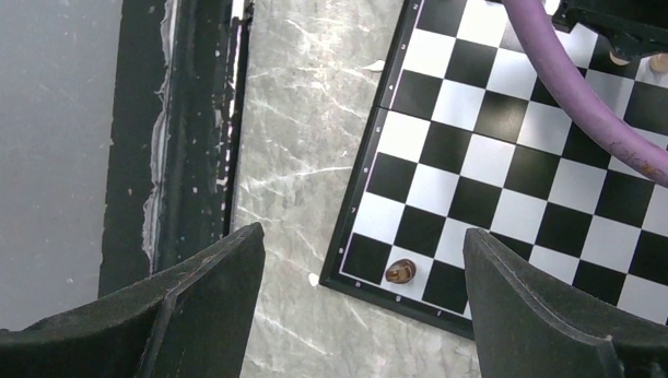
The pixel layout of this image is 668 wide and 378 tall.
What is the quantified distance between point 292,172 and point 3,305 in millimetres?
306

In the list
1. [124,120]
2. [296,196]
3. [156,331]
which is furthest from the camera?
[124,120]

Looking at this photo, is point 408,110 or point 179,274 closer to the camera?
point 179,274

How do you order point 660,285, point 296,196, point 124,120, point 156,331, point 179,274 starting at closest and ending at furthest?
point 156,331 < point 179,274 < point 660,285 < point 296,196 < point 124,120

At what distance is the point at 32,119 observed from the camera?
46.6 centimetres

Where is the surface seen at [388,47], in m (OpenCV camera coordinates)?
(0.044, -0.112, 0.371)

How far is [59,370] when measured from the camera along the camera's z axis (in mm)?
61

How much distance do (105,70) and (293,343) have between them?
0.294m

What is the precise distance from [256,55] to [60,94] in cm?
19.4

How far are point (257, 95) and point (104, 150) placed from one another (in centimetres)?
15.1

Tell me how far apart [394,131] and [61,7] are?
0.342 metres

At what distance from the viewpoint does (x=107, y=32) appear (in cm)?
44.4

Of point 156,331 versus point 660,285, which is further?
point 660,285

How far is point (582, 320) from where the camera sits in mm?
73

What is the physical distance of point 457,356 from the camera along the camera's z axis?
0.348 meters

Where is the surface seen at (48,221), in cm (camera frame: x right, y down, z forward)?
(-25.8, 2.9, 45.7)

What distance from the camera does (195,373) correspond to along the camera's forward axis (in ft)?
0.330

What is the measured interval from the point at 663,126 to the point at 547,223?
100 millimetres

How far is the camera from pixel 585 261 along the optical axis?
308 mm

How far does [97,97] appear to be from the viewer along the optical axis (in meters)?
0.445

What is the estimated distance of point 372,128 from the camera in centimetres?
35.7

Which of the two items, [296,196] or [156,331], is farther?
[296,196]

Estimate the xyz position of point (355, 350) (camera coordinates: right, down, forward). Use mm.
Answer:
(18, 125, 371)
